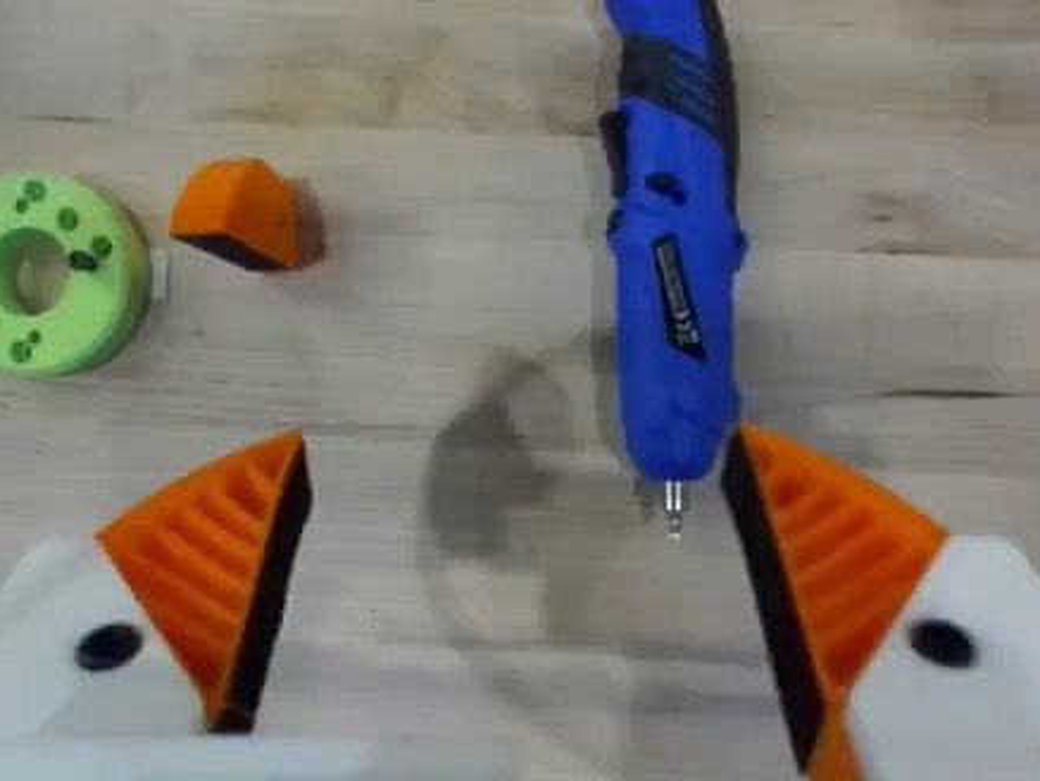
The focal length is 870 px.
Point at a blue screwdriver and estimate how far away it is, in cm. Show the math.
Pixel: (669, 132)
Endpoints: (616, 270), (740, 262)
Size in the image = sqrt((740 - 616)**2 + (270 - 262)**2) = 124 px
Physical size ~ 4.9 cm
Distance from the camera = focal length * physical size / size in the image = 870 * 4.9 / 124 = 34.4 cm
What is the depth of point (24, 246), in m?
0.386
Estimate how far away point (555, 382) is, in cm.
38.1
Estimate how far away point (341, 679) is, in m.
0.389
